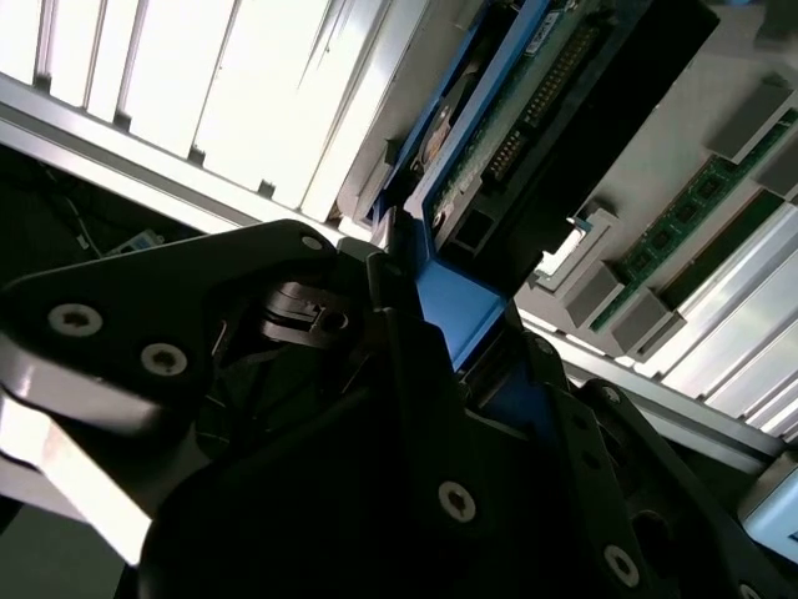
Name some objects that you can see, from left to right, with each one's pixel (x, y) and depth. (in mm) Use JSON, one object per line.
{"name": "green RAM module", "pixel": [718, 176], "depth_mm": 241}
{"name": "green RAM module", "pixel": [757, 211], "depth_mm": 258}

